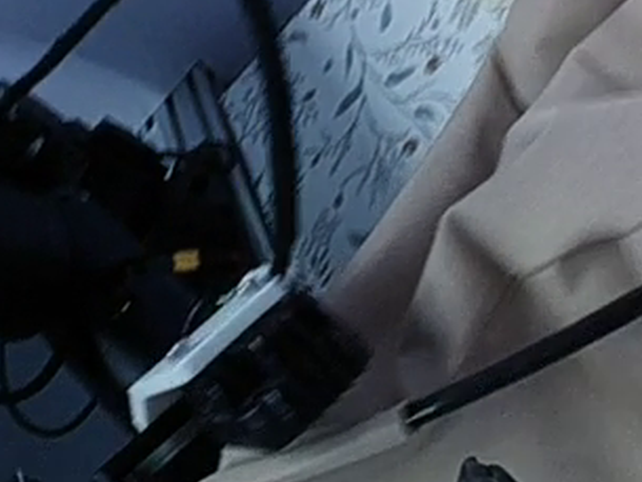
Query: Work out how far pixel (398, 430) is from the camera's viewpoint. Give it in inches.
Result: About 6.7 inches.
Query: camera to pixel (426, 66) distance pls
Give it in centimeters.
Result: Approximately 43.4 centimeters.
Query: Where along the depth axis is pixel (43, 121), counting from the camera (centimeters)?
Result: Approximately 28.5 centimeters.
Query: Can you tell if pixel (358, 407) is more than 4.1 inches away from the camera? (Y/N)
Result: Y
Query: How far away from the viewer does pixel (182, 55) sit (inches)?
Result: Roughly 25.3 inches from the viewpoint.
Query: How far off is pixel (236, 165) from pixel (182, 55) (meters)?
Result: Somewhere around 0.175 meters.
